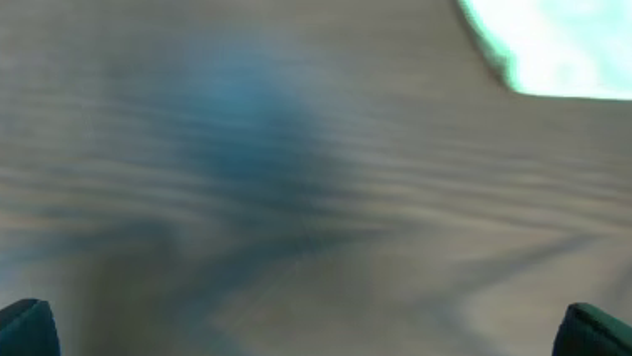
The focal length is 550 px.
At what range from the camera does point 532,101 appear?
31.6 centimetres

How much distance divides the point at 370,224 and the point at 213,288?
0.078 meters

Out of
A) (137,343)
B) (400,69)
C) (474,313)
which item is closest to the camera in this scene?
(137,343)

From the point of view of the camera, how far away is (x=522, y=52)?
1.057 feet

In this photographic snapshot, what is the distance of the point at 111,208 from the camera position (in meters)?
0.219

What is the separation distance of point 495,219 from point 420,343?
7.6cm

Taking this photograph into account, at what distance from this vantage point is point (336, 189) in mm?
256

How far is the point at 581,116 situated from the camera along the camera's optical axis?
0.324 meters

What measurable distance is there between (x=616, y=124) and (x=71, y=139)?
0.305 metres

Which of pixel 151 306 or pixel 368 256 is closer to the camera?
pixel 151 306

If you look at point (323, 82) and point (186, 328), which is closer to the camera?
point (186, 328)

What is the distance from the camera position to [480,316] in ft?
0.850

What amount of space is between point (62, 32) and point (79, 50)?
0.012 meters

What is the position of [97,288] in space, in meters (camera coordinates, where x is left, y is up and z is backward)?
(0.084, -0.042, -0.209)

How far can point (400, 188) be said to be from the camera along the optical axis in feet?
0.877

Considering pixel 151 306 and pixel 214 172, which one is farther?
pixel 214 172

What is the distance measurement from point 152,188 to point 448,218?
0.141 metres

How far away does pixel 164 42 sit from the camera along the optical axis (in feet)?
0.822

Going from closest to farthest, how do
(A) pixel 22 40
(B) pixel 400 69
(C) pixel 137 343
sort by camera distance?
(C) pixel 137 343 < (A) pixel 22 40 < (B) pixel 400 69

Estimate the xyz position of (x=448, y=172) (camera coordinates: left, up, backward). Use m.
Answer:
(-0.068, 0.003, -0.280)

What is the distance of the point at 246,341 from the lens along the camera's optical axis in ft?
0.725

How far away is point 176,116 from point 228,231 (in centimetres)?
5.7

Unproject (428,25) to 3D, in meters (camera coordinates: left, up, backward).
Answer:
(-0.065, 0.088, -0.308)
